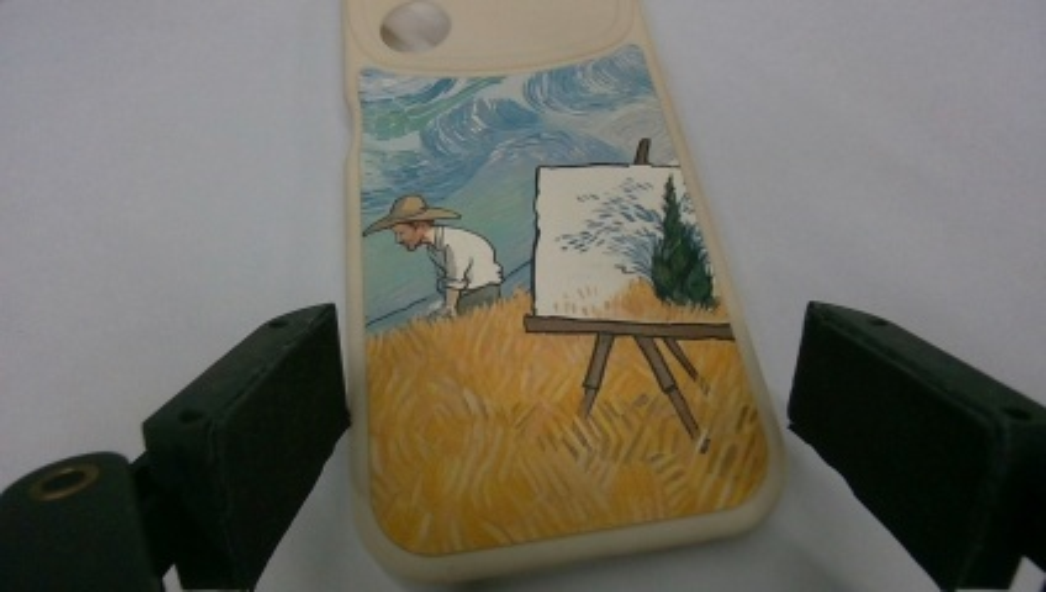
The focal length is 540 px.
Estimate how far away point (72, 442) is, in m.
0.107
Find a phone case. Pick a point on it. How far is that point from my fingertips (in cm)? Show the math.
Where the fingertips would meet: pixel (564, 326), depth ~ 11.2 cm
Phone case: pixel (568, 435), depth ~ 8.7 cm
Ahead = object depth - fingertip depth = 8.7 - 11.2 = -2.5 cm
Right of the fingertips ~ -0.1 cm
Down from the fingertips ~ 1.6 cm
Distance = sqrt(ahead**2 + right**2 + down**2) = sqrt((-2.5)**2 + (-0.1)**2 + 1.6**2) = 3.0 cm
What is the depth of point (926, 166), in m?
0.141
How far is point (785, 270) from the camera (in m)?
0.128
